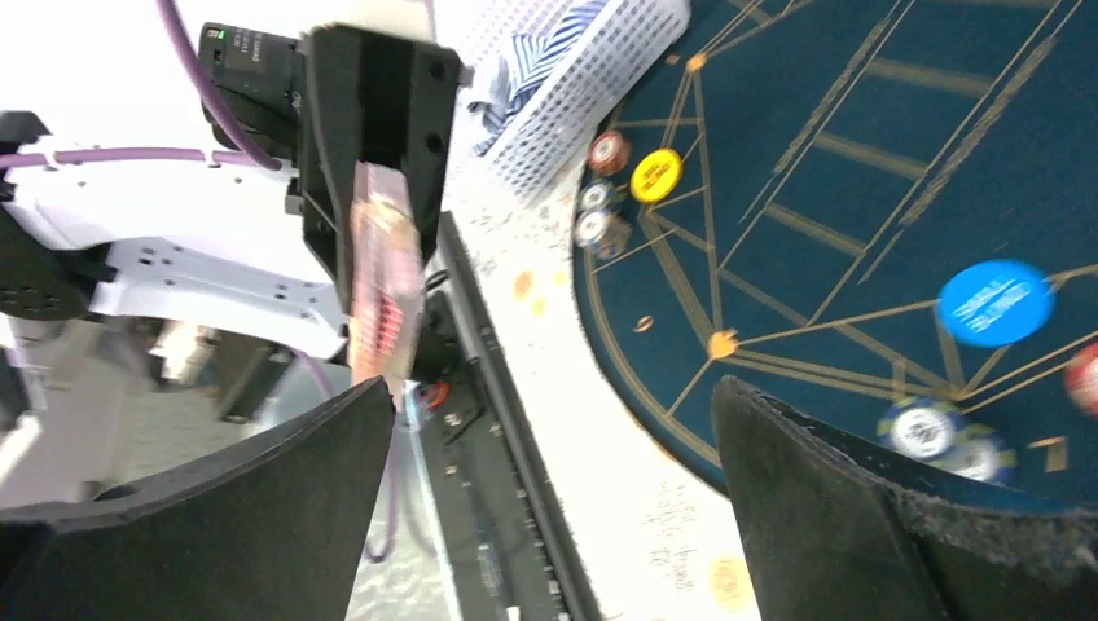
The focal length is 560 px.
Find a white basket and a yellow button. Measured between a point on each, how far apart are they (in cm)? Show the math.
White basket: at (638, 26), depth: about 52.6 cm
Yellow button: at (657, 174), depth: about 52.2 cm
Difference in the image plane: about 14.2 cm
Depth difference = 52.6 - 52.2 = 0.4 cm
Straight-line distance = sqrt(difference in the image plane^2 + depth difference^2) = sqrt(14.2^2 + 0.4^2) = 14.2 cm
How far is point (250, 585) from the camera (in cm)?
8.0
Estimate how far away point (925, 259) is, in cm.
35.2
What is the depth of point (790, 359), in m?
0.39
